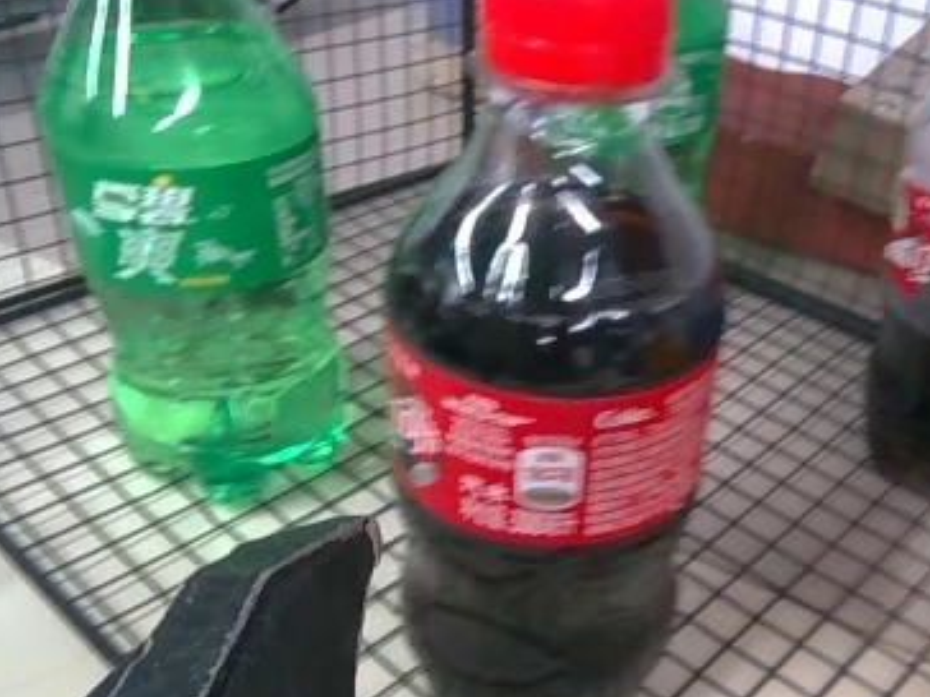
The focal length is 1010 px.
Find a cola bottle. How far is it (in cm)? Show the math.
Pixel: (555, 287)
Endpoints: (389, 342), (716, 342)
Apparent size = 716 − 389 = 327 px
True size ≈ 6.2 cm
Distance from the camera = focal length × true size ÷ apparent size = 1010 × 6.2 ÷ 327 = 19.1 cm
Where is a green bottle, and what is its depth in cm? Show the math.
Pixel: (175, 108)
Endpoints: (63, 187), (318, 123)
Apparent size = √((318 − 63)² + (187 − 123)²) = 263 px
True size ≈ 6.4 cm
Distance from the camera = focal length × true size ÷ apparent size = 1010 × 6.4 ÷ 263 = 24.6 cm
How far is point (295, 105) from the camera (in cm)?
25.8
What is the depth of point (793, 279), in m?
0.409
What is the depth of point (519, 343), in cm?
18.0
